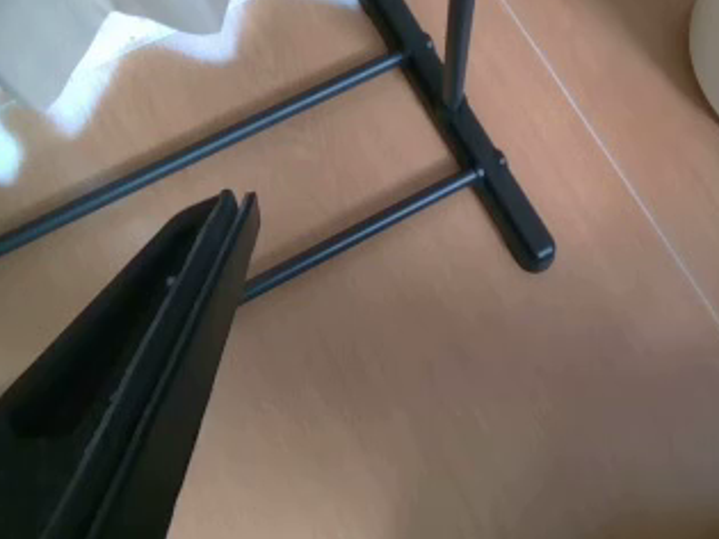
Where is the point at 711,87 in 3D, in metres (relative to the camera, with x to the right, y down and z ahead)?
(0.391, -0.203, 0.778)

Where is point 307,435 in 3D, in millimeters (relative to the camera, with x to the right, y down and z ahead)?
(-49, 163, 762)

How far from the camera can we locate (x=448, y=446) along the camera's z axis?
747mm

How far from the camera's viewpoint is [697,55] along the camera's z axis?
2.588 feet

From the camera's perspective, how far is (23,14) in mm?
729

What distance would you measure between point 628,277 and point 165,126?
53.7 centimetres

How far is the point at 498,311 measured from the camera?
2.548 ft

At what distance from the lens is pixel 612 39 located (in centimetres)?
85.1

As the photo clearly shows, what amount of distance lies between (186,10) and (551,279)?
1.570 feet

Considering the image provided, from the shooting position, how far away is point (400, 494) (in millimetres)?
739

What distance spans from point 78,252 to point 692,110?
2.286 feet

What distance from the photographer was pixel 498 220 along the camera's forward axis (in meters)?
0.790

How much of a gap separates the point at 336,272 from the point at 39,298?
30.2 cm

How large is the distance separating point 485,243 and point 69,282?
43.3cm

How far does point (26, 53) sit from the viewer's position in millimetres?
755

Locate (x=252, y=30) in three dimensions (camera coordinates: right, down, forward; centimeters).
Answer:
(-12.2, -28.0, 88.8)

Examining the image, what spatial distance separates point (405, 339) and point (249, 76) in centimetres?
35.3

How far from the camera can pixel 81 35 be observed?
814 mm
